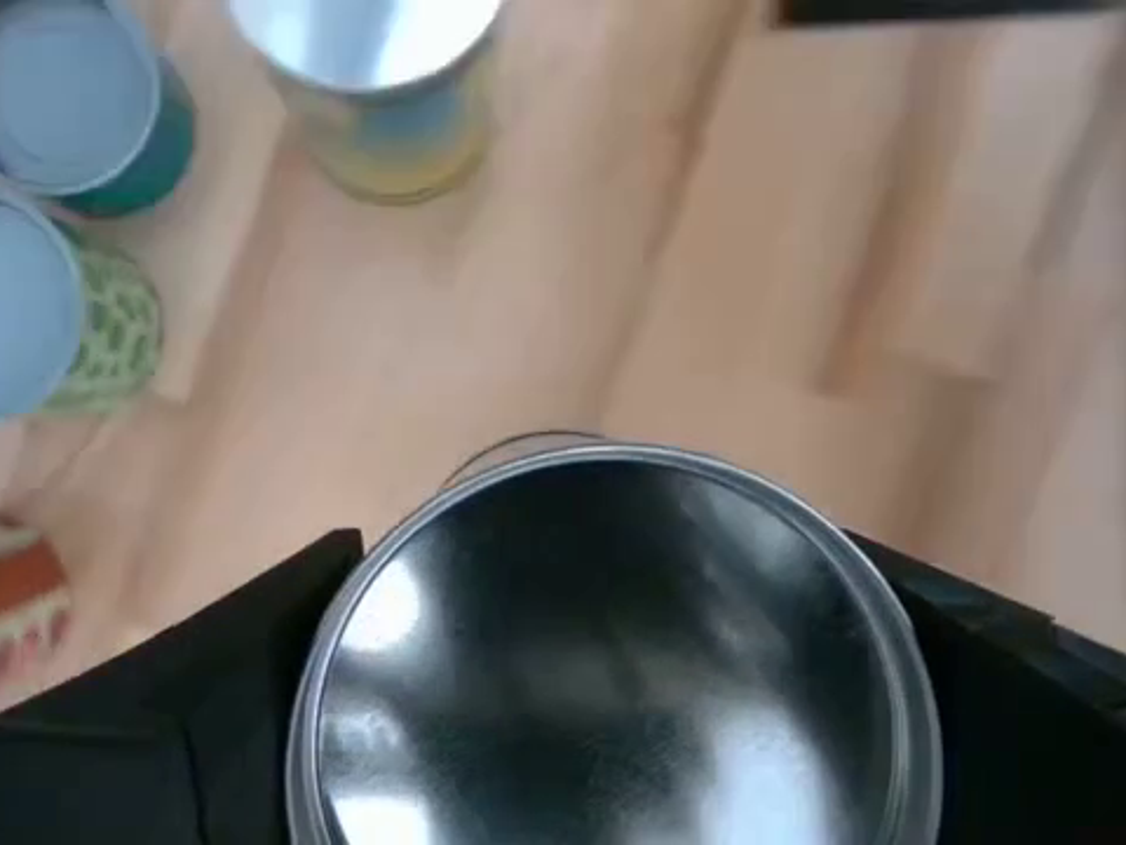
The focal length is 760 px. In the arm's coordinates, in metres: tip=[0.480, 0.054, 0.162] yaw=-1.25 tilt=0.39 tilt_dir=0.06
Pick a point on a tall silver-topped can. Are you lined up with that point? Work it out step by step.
Tall silver-topped can: pixel (615, 646)
Spot straight below the gripper: (593, 558)
Error right in the image ≈ -0.001 m
Error up in the image ≈ -0.007 m
Image right, in the arm's axes = (cos(yaw), sin(yaw)) = (cos(-1.25), sin(-1.25)) = (0.315, -0.949)
Image up, in the arm's axes = (-sin(yaw), cos(yaw)) = (0.949, 0.315)
Move = error right × image right + error up × image up = -0.001 × (0.315, -0.949) + (-0.007) × (0.949, 0.315) = (-0.007, -0.001) m
Target = tip + move = (0.480, 0.054) + (-0.007, -0.001) = (0.473, 0.053) m
Distance to move = √((-0.007)² + (-0.001)²) = 0.007 m
Lined up (within 0.02 m)? 0.007 < 0.02, so yes
